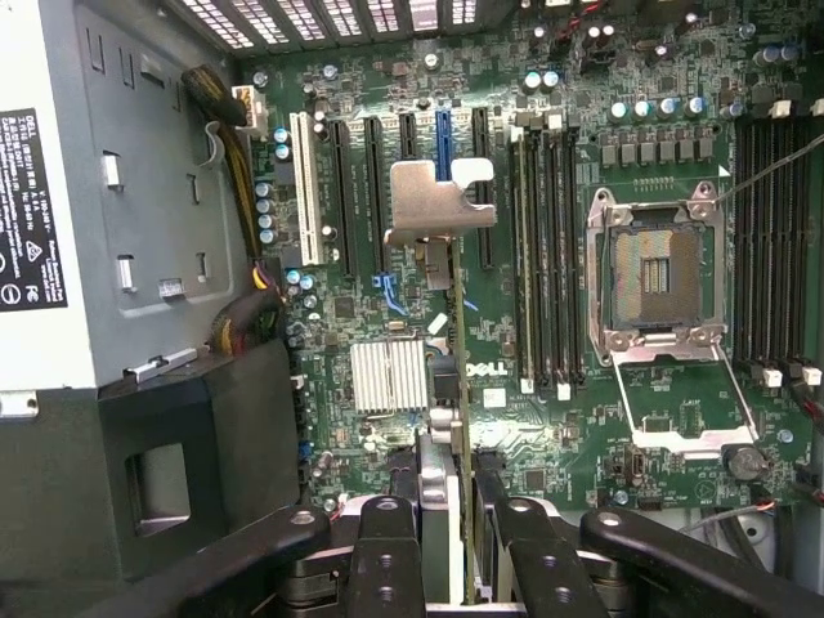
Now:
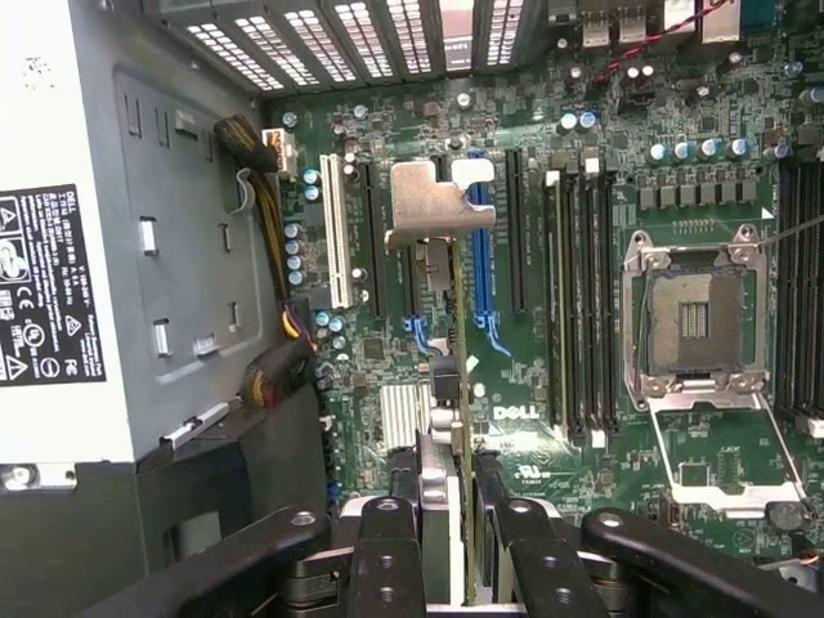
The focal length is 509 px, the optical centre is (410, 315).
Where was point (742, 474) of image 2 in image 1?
[703, 427]
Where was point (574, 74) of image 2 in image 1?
[538, 33]
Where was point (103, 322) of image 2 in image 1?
[64, 248]
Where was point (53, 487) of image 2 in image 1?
[15, 416]
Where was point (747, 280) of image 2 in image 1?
[705, 236]
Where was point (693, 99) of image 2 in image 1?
[652, 60]
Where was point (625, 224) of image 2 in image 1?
[588, 182]
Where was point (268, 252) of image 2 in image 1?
[238, 209]
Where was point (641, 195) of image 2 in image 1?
[604, 152]
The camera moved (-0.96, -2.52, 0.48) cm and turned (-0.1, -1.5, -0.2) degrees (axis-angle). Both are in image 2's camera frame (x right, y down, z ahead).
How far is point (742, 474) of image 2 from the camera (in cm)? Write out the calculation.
Same point in image 1: (703, 427)
Lens distortion: small
Corrected for the turn = (703, 427) rotated by (0.1, 1.5, 0.2) degrees = (720, 429)
Shift in y = 429 − 474 = -45 px
Pixels from centre = 429 − 315 = 114 px
Depth = (focal length × move down − pixels from centre × move ahead) / shift = (509 × (-2.52) − 114 × 0.48) / (-45) = (-1282.68 − 54.72) / (-45) = -1337.4 / (-45) = 29.7 cm
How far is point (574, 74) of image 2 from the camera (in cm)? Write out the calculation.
Same point in image 1: (538, 33)
Lens distortion: small
Corrected for the turn = (538, 33) rotated by (0.1, 1.5, 0.2) degrees = (553, 30)
Shift in y = 30 − 74 = -44 px
Pixels from centre = 30 − 315 = -285 px
Depth = (focal length × move down − pixels from centre × move ahead) / shift = (509 × (-2.52) − (-285) × 0.48) / (-44) = (-1282.68 − (-136.8)) / (-44) = -1145.88 / (-44) = 26.0 cm
